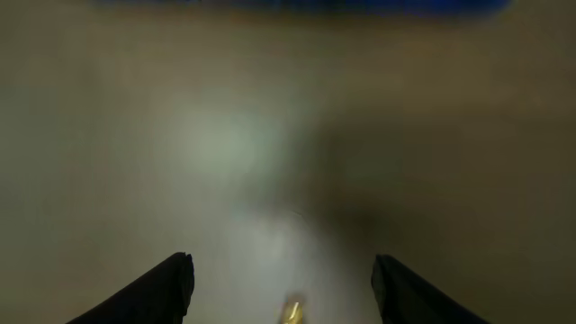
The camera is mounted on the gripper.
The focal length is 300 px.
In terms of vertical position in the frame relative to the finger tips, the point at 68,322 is further down.
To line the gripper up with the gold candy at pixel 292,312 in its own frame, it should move 3 millimeters right and 131 millimeters down.
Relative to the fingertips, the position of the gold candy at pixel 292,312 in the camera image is lower.
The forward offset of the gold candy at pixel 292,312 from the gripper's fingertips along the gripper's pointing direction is 70 millimeters.
